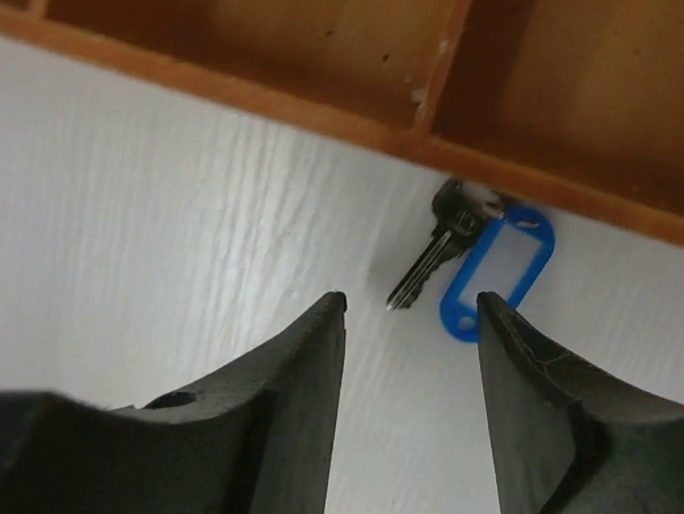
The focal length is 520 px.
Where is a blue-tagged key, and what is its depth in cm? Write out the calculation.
Position in the image: (513, 251)
Edge pixels: (456, 337), (537, 212)
Size in the image = sqrt((537 - 456)**2 + (337 - 212)**2) = 149 px
Actual size ~ 4.8 cm
Distance from the camera = focal length * actual size / size in the image = 520 * 4.8 / 149 = 16.8 cm
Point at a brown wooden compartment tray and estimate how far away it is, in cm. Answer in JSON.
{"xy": [637, 76], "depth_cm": 14.5}
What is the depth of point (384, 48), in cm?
14.8
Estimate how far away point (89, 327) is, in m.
0.180
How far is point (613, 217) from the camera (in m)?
0.109
